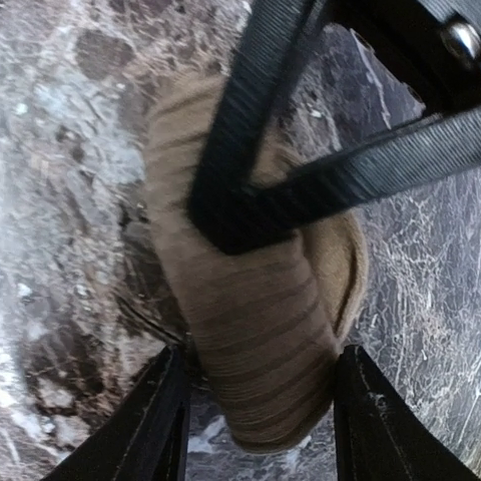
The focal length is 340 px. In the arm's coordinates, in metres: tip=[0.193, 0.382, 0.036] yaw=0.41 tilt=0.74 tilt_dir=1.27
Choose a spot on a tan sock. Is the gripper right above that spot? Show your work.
Tan sock: at (269, 336)
Where the gripper would land: (262, 363)
Gap right in the image ~ -0.001 m
Gap up in the image ~ 0.009 m
Image right, in the arm's axes = (cos(yaw), sin(yaw)) = (cos(0.41), sin(0.41)) = (0.917, 0.399)
Image up, in the arm's axes = (-sin(yaw), cos(yaw)) = (-0.399, 0.917)
Move = gap right * image right + gap up * image up = -0.001 * (0.917, 0.399) + 0.009 * (-0.399, 0.917) = (-0.005, 0.008) m
New position = tip + move = (0.193, 0.382) + (-0.005, 0.008) = (0.188, 0.390) m
Length of the move = sqrt((-0.005)**2 + 0.008**2) = 0.009 m
Lined up (within 0.02 m)? 0.009 < 0.02, so yes
